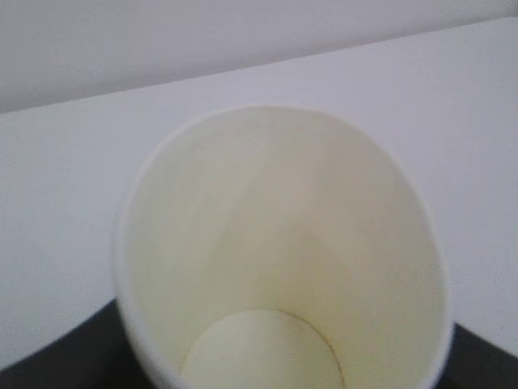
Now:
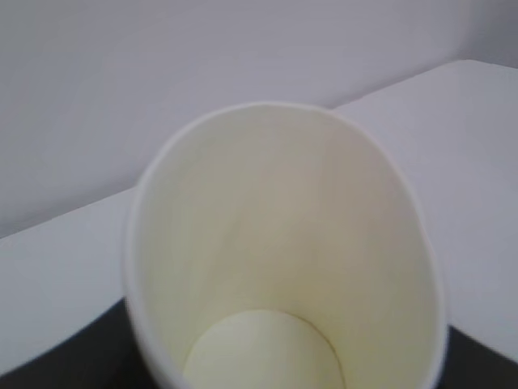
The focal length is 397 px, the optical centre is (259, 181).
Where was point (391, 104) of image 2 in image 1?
[434, 45]
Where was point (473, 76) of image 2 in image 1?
out of view
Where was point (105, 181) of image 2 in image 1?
[98, 73]
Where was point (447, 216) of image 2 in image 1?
[492, 165]
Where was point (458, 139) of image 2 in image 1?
[508, 90]
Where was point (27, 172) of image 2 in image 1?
[5, 41]
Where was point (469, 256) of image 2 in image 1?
[515, 209]
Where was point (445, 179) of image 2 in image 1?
[491, 127]
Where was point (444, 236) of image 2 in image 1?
[487, 184]
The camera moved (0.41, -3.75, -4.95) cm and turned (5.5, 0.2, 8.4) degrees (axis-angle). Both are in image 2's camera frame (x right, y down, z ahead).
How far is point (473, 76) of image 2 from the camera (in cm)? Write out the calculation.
Match in image 1: out of view, so can't triangulate
Depth by eye ≈ 57.8 cm
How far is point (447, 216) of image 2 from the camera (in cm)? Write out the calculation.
Match in image 1: (492, 165)
Lens distortion: small
Corrected for the turn = (492, 165) rotated by (-5.5, -0.2, -8.4) degrees = (487, 169)
Disparity in y = 169 − 216 = -47 px
Pixels from centre = 169 − 181 = -12 px
Depth = (focal length × move down − pixels from centre × move ahead) ÷ disparity = (397 × (-3.75) − (-12) × (-4.95)) ÷ (-47) = (-1488.75 − 59.4) ÷ (-47) = -1548.15 ÷ (-47) = 32.9 cm
